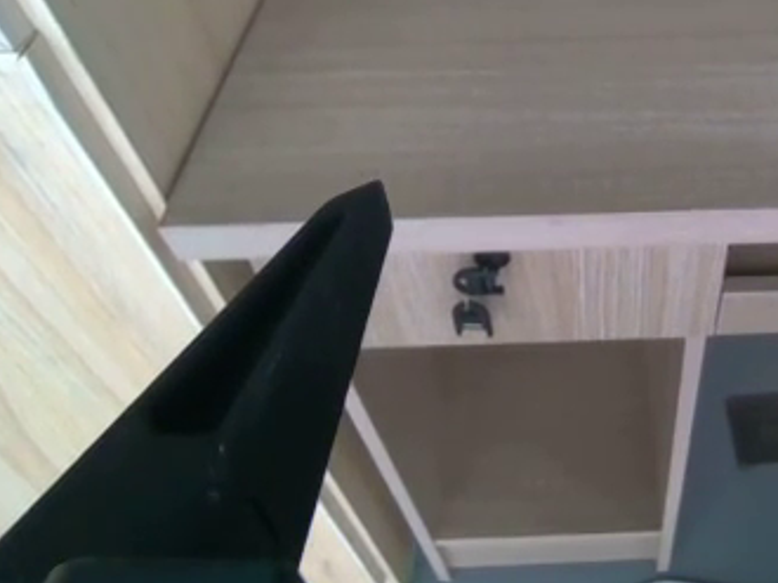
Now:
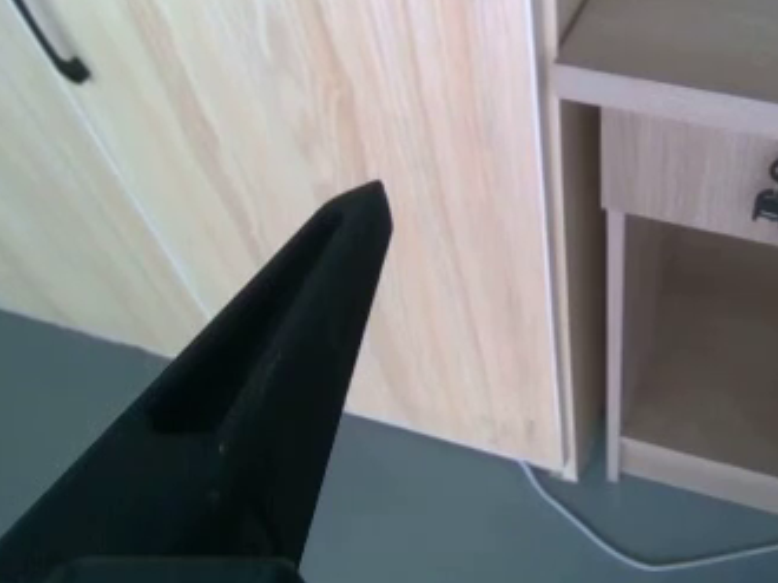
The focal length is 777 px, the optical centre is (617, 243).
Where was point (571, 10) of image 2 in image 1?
[179, 148]
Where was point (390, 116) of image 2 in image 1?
out of view
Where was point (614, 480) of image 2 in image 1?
[446, 579]
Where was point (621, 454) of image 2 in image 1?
[443, 555]
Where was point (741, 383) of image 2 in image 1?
[553, 440]
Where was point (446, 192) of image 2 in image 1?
[109, 375]
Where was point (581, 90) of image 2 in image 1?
[212, 247]
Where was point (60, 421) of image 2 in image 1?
out of view
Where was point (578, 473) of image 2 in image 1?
out of view
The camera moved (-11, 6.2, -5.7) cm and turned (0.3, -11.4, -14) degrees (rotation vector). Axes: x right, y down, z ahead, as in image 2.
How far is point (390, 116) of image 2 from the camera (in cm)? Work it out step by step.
In image 1: out of view, so can't triangulate
Estimated depth ≈ 60.3 cm
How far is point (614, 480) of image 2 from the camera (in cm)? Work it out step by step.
In image 1: (446, 579)
Lens distortion: small
With the camera's turn undone = (446, 579) rotated by (-0.3, 11.4, 14) degrees = (528, 541)
Shift in x = 528 − 614 = -86 px
Pixels from centre = 528 − 617 = -89 px
Depth = (focal length × move right − pixels from centre × move ahead) / shift = (777 × (-11) − (-89) × (-5.7)) / (-86) = (-8547 − 507.3) / (-86) = -9054.3 / (-86) = 105.3 cm
